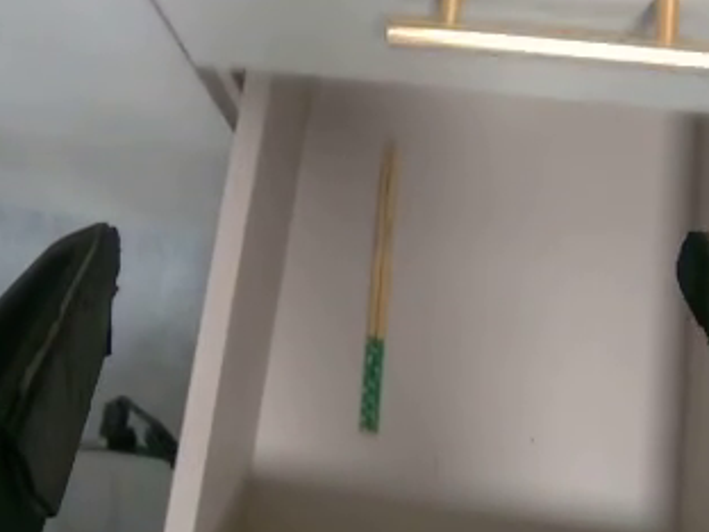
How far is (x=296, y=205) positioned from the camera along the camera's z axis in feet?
2.003

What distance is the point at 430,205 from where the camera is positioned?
0.612 m

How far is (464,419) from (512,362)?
58 mm

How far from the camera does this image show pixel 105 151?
0.627 metres

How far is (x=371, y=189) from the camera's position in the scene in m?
0.617

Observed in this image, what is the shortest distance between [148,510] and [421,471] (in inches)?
11.98

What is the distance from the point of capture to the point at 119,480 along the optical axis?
2.373 ft

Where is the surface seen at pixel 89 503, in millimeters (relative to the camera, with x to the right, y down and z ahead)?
(-262, 234, 725)

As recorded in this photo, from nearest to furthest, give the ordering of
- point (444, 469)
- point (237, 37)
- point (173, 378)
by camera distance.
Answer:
point (237, 37) → point (444, 469) → point (173, 378)

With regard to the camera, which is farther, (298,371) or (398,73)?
(298,371)

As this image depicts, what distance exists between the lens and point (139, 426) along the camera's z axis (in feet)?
2.500

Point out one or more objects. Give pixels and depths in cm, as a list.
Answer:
- wooden chopstick [378, 294]: 59.7 cm

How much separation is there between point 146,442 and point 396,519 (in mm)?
310

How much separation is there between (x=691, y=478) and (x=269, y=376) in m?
0.318

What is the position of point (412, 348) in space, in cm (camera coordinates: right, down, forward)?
(4.5, 6.5, 58.6)

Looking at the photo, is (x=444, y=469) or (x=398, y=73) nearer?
(x=398, y=73)

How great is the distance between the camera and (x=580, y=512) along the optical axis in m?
0.547

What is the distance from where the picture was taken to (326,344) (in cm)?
59.0
